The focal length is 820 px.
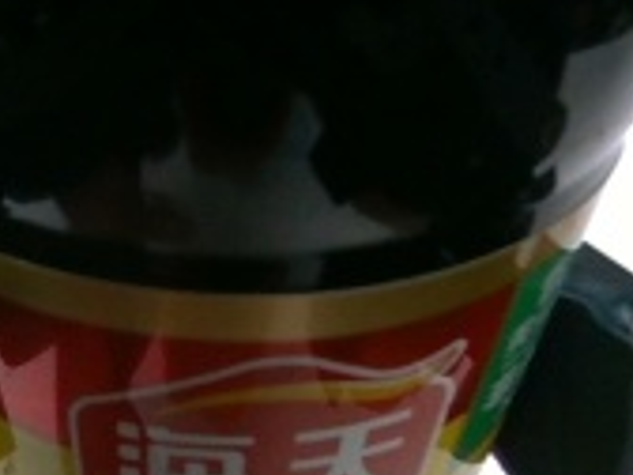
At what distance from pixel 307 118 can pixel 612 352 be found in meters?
0.051

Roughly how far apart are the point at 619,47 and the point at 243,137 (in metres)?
0.020

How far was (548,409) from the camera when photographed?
0.303 feet

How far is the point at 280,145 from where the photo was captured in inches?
1.72

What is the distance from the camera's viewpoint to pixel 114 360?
2.01 inches

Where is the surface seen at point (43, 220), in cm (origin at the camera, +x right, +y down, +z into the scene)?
(-1.6, -0.1, 4.6)

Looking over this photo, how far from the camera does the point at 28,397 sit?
55mm

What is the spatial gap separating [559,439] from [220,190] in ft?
0.196

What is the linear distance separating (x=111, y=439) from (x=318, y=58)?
0.030 m

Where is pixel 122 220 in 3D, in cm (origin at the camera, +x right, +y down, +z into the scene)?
(-1.1, -0.1, 4.6)

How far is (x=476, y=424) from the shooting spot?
2.70 inches

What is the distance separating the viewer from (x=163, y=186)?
4.4cm

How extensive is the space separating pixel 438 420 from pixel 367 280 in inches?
0.68

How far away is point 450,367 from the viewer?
0.059 metres

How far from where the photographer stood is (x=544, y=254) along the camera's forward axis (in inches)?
2.34

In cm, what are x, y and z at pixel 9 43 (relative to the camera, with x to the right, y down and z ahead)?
(-1.5, -1.0, 4.0)

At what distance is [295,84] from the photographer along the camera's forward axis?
4.2cm
